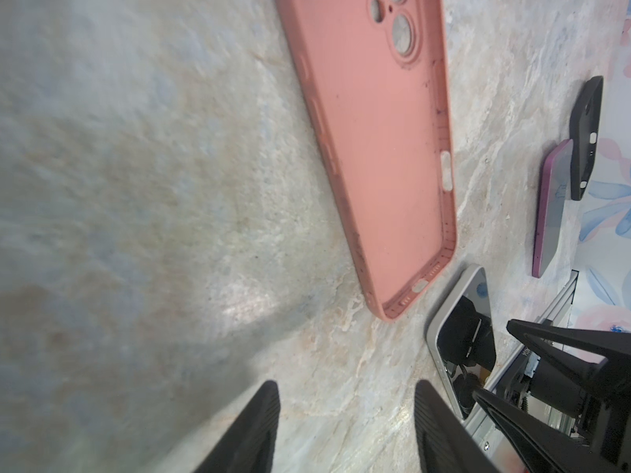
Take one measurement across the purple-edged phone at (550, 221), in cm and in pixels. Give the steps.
Real span ≈ 14.9 cm
Edges: (544, 271), (560, 143)
Span in the image = sqrt((560 - 544)^2 + (271 - 143)^2) = 129 px
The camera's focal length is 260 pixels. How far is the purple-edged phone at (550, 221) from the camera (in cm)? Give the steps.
Distance from the camera = focal length * real span / span in the image = 260 * 14.9 / 129 = 30.0 cm
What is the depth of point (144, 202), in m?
0.07
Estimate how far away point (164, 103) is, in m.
0.07
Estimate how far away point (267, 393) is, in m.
0.09
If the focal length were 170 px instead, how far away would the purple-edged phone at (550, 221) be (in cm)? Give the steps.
Distance from the camera = focal length * real span / span in the image = 170 * 14.9 / 129 = 19.6 cm
